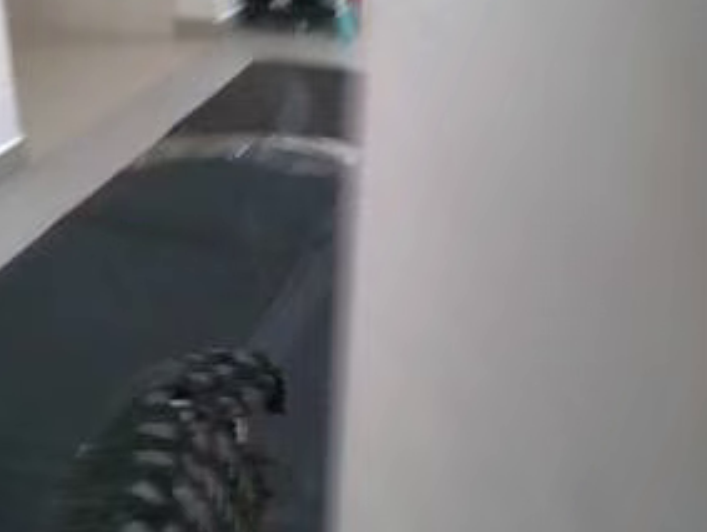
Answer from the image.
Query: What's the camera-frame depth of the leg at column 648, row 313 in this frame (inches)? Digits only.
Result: 2.0
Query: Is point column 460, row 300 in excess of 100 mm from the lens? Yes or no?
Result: No.
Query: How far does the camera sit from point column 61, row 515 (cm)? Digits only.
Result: 6.7
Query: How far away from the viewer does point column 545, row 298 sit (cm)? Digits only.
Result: 5.2
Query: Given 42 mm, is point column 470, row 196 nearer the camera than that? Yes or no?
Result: No.
